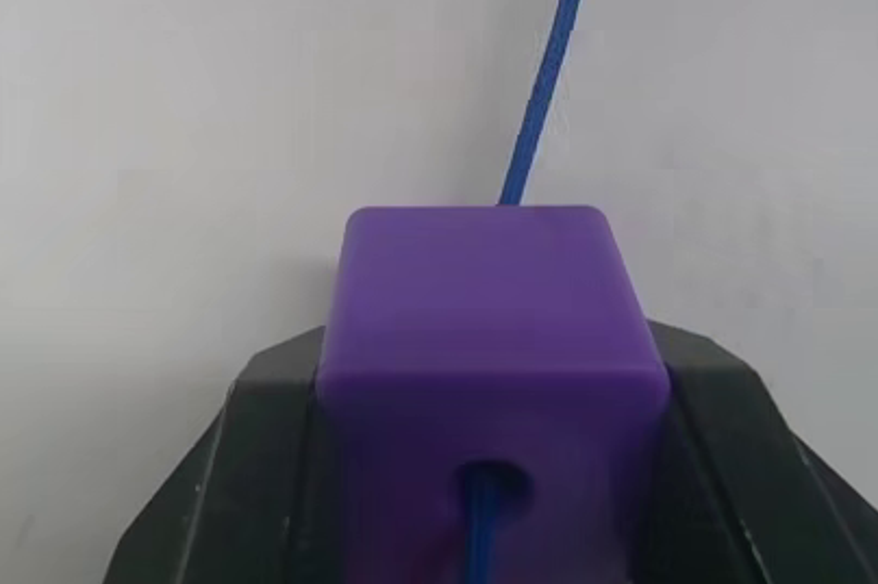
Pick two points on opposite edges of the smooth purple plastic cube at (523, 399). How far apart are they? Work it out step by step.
Physical span ~ 2.9 cm
Endpoints: (320, 399), (668, 399)
Apparent span = 668 - 320 = 348 px
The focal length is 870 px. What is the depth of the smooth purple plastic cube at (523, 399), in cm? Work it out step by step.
Distance = focal length * physical span / apparent span = 870 * 2.9 / 348 = 7.2 cm
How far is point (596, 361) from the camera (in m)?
0.072
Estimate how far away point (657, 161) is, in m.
0.117
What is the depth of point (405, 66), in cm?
12.6
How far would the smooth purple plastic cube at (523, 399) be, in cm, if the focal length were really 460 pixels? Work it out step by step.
Distance = focal length * physical span / apparent span = 460 * 2.9 / 348 = 3.8 cm
